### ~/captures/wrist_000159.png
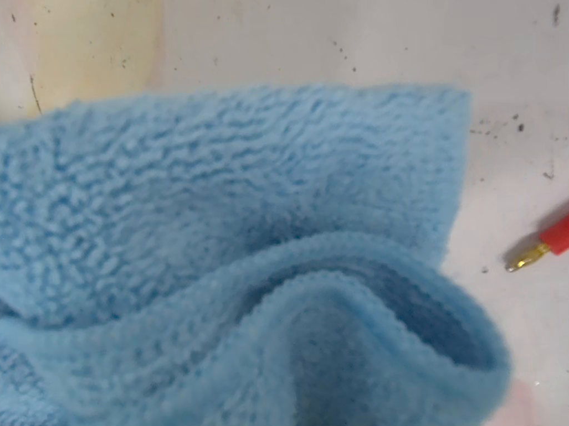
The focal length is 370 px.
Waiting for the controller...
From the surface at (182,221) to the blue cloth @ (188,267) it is 0.7 centimetres.
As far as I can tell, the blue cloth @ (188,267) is 6.1 centimetres from the camera.
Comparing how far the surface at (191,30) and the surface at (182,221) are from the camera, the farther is the surface at (191,30).
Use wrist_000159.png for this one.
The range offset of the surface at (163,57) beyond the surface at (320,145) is 8.1 centimetres.
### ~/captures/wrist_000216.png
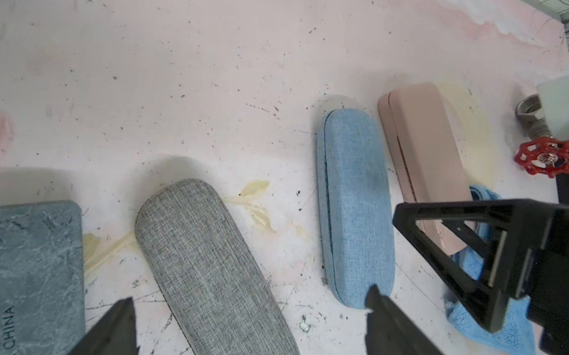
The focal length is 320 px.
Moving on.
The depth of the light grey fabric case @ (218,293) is 20.8 centimetres.
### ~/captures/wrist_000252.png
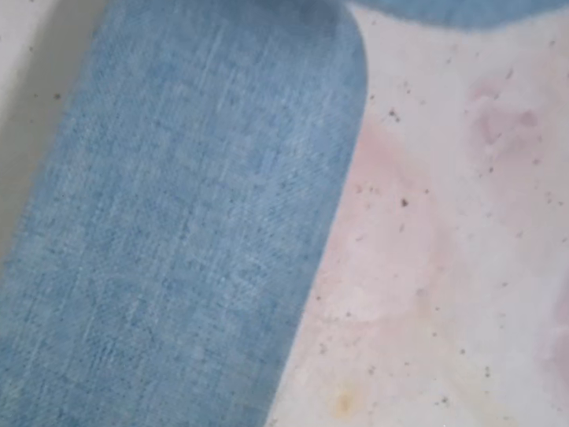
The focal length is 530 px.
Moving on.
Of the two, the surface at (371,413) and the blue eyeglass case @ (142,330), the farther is the surface at (371,413).
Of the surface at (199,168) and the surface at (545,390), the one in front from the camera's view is the surface at (199,168).
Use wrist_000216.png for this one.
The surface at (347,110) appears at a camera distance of 28.7 centimetres.
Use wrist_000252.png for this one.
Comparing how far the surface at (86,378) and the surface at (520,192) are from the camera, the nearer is the surface at (86,378).
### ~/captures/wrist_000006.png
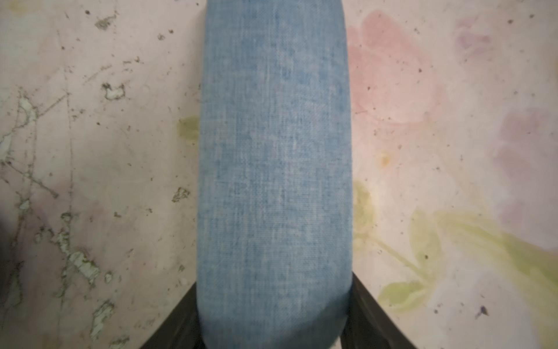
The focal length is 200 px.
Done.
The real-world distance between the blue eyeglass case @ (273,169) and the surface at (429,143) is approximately 9.9 centimetres.
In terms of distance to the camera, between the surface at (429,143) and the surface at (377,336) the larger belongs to the surface at (429,143).
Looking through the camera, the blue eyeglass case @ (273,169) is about 6.8 centimetres away.
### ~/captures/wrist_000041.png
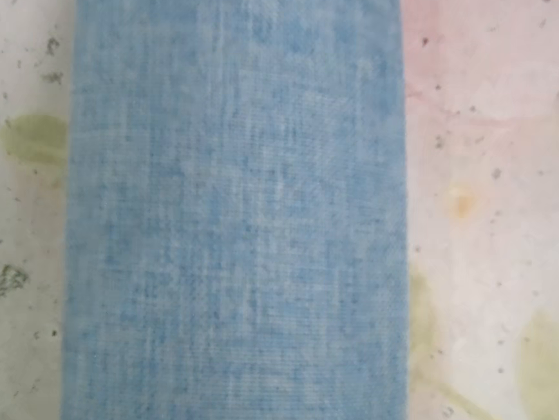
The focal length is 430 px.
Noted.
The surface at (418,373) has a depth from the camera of 10.6 centimetres.
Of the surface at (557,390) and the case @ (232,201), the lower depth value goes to the case @ (232,201).
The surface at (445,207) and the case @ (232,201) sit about 6.4 centimetres from each other.
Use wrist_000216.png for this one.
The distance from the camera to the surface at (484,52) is 47.0 centimetres.
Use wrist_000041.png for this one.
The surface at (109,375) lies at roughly 6.4 centimetres from the camera.
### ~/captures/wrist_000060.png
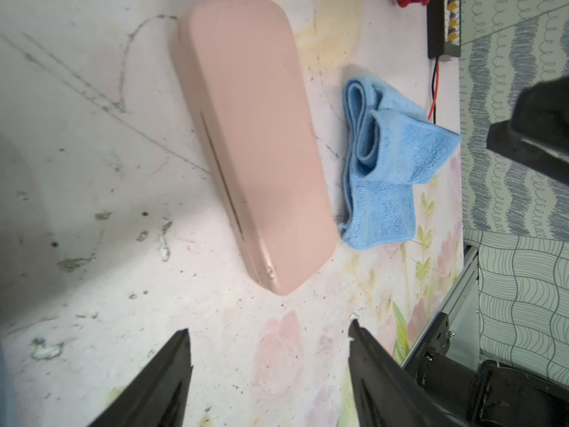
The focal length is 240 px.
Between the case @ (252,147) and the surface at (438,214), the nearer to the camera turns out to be the case @ (252,147).
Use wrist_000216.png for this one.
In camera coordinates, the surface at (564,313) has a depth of 17.0 centimetres.
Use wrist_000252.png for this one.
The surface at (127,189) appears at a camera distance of 9.9 centimetres.
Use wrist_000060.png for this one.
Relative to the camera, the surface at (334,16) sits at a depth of 20.8 centimetres.
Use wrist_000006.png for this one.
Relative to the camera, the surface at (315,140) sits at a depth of 7.2 centimetres.
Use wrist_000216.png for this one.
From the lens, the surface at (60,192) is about 19.7 centimetres away.
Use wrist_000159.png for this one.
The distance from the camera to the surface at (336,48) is 14.0 centimetres.
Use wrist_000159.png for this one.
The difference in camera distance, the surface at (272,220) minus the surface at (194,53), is -7.7 centimetres.
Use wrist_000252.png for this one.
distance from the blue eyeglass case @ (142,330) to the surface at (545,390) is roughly 13.0 centimetres
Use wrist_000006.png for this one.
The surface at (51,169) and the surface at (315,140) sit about 13.6 centimetres from each other.
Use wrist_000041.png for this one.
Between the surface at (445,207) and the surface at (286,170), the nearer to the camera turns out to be the surface at (286,170).
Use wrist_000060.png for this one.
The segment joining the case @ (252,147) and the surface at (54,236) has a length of 10.2 centimetres.
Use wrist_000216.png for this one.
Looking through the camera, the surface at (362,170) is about 27.9 centimetres away.
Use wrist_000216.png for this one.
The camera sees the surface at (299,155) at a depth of 29.5 centimetres.
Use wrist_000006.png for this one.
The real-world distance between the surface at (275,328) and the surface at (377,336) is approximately 3.5 centimetres.
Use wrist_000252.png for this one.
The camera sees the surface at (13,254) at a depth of 9.4 centimetres.
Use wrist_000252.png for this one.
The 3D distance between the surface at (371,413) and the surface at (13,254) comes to 10.5 centimetres.
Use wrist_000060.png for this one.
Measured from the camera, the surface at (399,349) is 34.6 centimetres away.
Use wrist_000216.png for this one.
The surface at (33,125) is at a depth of 19.1 centimetres.
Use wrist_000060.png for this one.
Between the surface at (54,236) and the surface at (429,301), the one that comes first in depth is the surface at (54,236).
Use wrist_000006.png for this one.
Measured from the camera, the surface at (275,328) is 6.6 centimetres away.
